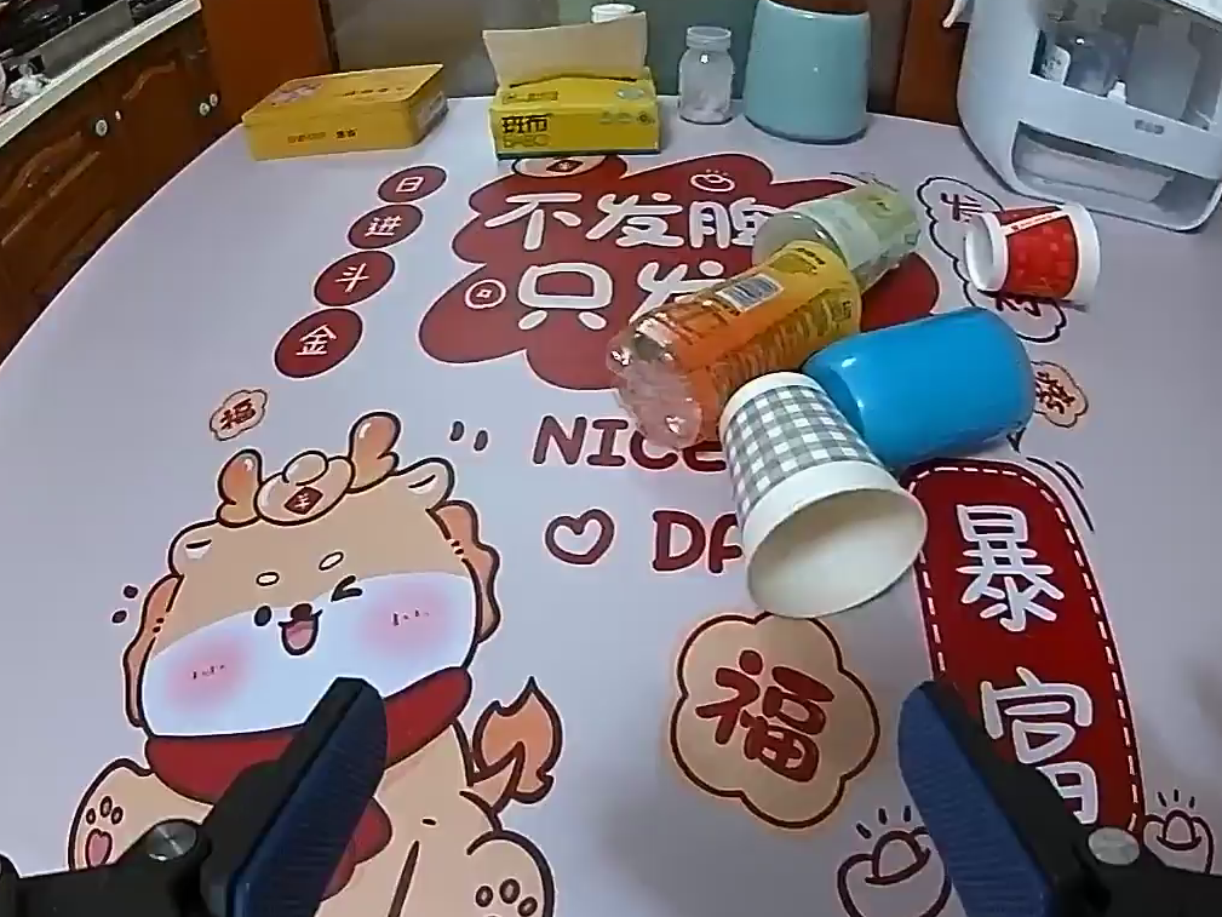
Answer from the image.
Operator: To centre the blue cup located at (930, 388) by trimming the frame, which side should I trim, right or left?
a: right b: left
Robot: b
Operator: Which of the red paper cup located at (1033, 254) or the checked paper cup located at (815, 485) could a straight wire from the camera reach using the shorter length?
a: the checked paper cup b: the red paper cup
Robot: a
